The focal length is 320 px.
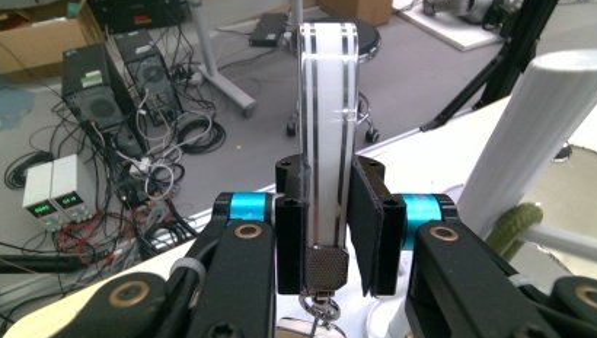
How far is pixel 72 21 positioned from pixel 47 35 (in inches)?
6.39

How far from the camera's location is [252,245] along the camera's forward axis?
0.066 m

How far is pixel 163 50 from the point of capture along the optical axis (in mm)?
1982

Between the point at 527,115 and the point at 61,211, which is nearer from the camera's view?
the point at 527,115

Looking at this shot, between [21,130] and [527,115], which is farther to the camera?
[21,130]

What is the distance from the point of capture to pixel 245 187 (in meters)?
1.242

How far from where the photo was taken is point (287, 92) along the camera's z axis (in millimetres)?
1657

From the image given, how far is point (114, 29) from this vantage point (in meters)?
2.214

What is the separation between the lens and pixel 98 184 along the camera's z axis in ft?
4.170

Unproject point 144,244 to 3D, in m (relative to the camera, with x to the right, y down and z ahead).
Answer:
(-0.508, 0.248, 1.039)

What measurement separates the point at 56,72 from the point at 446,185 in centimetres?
236.4

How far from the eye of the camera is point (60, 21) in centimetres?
180.8

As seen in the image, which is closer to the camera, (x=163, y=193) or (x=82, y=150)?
(x=163, y=193)

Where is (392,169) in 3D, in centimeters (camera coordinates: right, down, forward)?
(12.9, 0.1, 43.4)

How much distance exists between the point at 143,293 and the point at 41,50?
2.437 metres

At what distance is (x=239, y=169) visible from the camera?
1.306m

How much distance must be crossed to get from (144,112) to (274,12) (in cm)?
139.6
